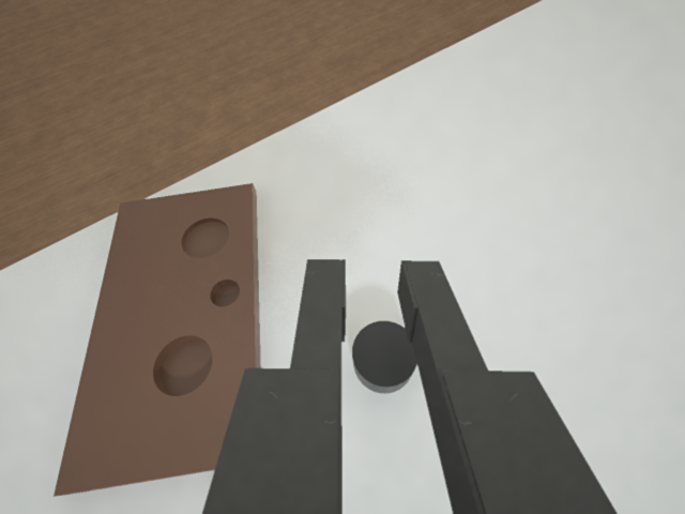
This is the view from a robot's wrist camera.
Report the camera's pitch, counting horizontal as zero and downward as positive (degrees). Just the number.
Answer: 60
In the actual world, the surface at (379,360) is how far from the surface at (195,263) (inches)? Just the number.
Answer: 5.1
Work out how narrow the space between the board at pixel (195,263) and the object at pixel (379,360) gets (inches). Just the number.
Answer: 2.0
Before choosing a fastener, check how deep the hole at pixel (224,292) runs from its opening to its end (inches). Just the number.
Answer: 0.3
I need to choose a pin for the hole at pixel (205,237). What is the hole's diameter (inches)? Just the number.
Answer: 1.3
